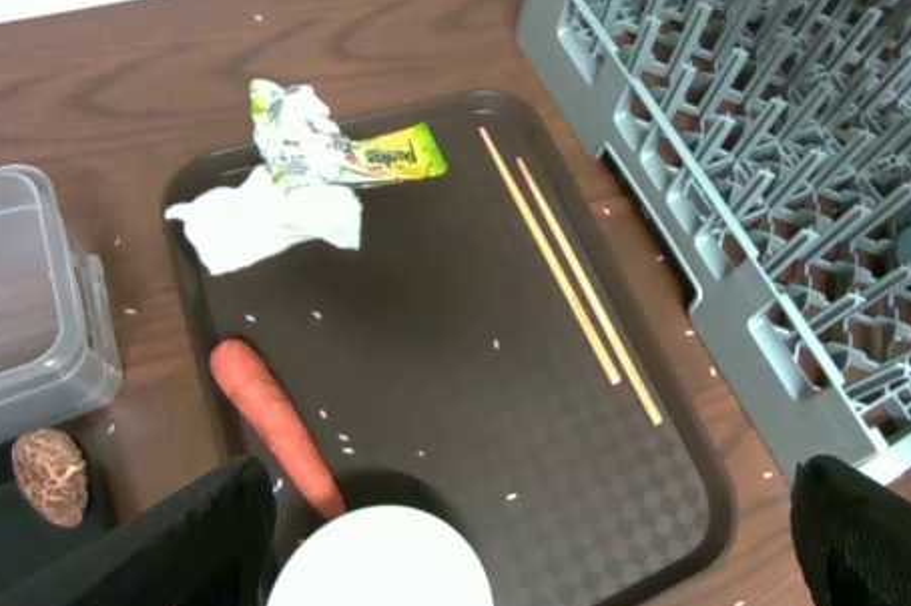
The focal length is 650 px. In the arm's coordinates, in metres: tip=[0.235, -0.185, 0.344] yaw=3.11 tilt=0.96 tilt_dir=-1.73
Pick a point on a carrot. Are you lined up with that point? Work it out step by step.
Carrot: at (243, 378)
Going straight down, the gripper lands at: (429, 579)
Gap right in the picture ≈ -0.125 m
Gap up in the picture ≈ 0.111 m
Picture right, in the arm's axes = (cos(yaw), sin(yaw)) = (cos(3.11), sin(3.11)) = (-1.000, 0.032)
Picture up, in the arm's axes = (-sin(yaw), cos(yaw)) = (-0.032, -1.000)
Move = gap right × picture right + gap up × picture up = -0.125 × (-1.000, 0.032) + 0.111 × (-0.032, -1.000) = (0.121, -0.115) m
New position = tip + move = (0.235, -0.185) + (0.121, -0.115) = (0.356, -0.300) m
Length of the move = √(0.121² + (-0.115)²) = 0.167 m
Lined up (within 0.02 m)? 0.167 ≥ 0.02, so no
